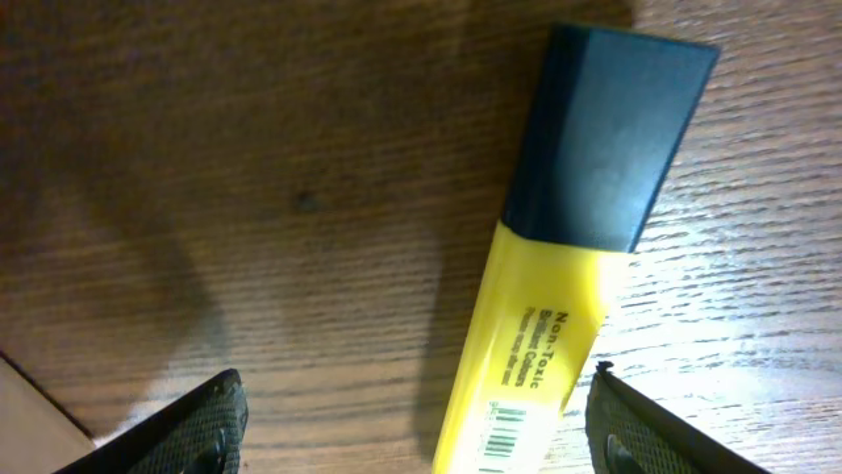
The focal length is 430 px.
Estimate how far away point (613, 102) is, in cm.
6.4
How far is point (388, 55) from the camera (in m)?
0.078
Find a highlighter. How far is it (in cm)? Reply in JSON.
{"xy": [624, 79], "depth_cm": 6.2}
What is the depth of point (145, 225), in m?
0.093
